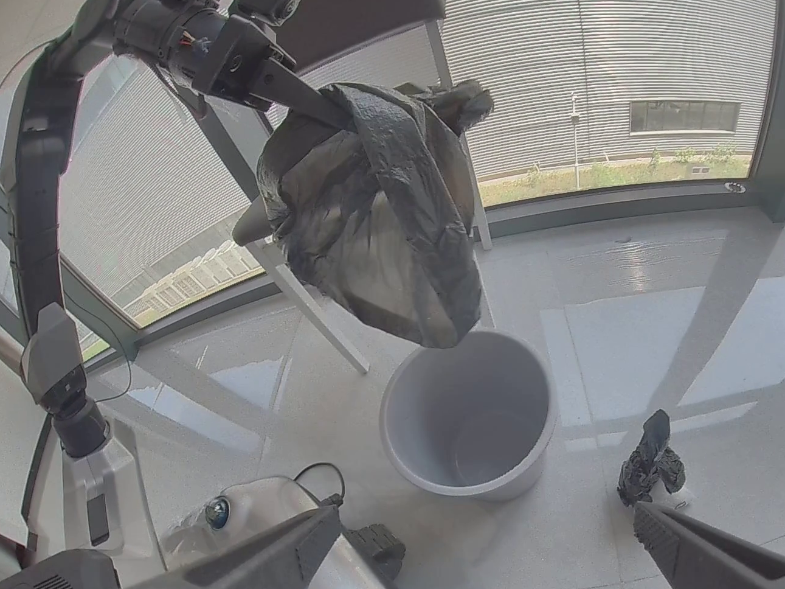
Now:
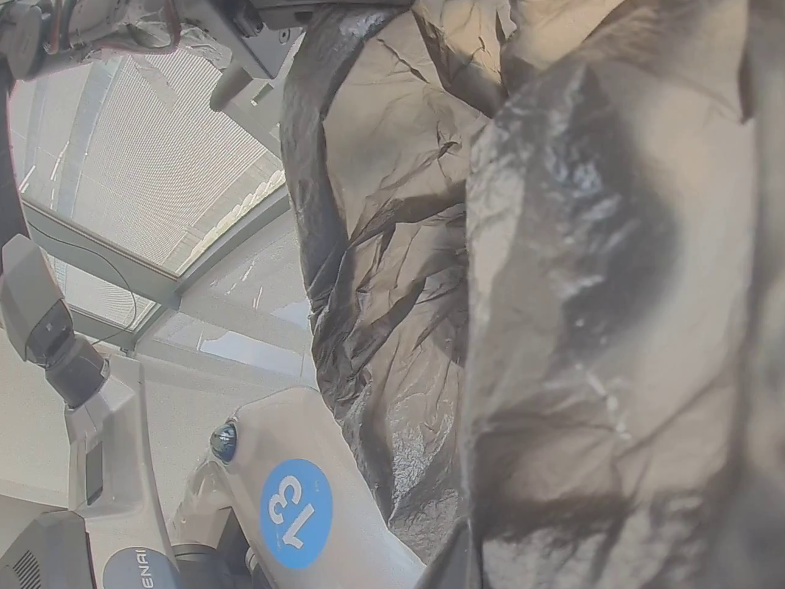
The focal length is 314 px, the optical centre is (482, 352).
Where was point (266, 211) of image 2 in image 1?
[239, 295]
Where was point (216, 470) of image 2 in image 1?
[202, 534]
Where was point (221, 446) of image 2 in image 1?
[214, 516]
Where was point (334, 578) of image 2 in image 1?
out of view
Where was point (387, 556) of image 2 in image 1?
out of view
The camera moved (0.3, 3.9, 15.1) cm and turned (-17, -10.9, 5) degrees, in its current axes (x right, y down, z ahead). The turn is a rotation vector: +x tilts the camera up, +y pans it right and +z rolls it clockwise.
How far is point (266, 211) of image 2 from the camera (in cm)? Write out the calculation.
Match in image 1: (239, 295)
Lens distortion: too large to triangulate
Estimated depth: about 91.9 cm
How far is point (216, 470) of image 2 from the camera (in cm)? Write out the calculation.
Match in image 1: (202, 534)
Lens distortion: too large to triangulate
Estimated depth: about 26.7 cm
